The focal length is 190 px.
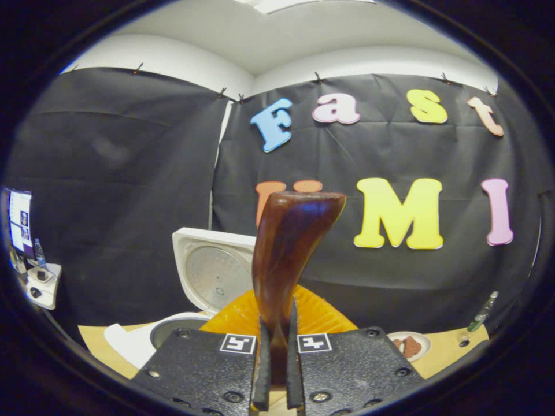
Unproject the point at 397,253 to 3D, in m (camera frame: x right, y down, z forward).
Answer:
(0.444, 0.190, 0.558)

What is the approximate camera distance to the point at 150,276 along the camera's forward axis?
0.787m

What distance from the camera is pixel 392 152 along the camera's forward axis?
0.636 metres

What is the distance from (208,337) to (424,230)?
2.435 ft

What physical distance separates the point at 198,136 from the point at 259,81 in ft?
2.638

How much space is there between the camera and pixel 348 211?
2.250ft

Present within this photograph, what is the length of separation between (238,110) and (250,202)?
0.668 m

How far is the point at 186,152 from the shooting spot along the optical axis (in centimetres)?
90.8

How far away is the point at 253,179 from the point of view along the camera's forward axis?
2.764 feet

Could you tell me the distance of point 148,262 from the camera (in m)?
0.800

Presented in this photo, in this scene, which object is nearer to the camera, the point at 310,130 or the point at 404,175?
the point at 404,175

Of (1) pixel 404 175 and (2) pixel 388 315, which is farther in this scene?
(1) pixel 404 175

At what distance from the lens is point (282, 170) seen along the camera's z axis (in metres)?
0.811

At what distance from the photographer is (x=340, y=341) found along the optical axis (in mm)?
59

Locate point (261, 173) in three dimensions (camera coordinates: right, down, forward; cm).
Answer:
(-7.3, -18.3, 83.8)

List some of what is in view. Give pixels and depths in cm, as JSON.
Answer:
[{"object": "wooden spoon", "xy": [287, 254], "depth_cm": 7.7}]

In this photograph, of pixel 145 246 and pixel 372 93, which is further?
pixel 145 246

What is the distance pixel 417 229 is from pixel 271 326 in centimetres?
69.6
